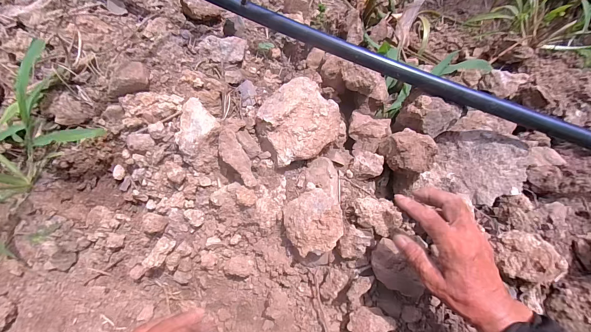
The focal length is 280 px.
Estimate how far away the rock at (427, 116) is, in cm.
46.8
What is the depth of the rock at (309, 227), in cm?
41.2
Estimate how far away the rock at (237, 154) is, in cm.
43.2
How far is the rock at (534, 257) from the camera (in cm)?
37.8
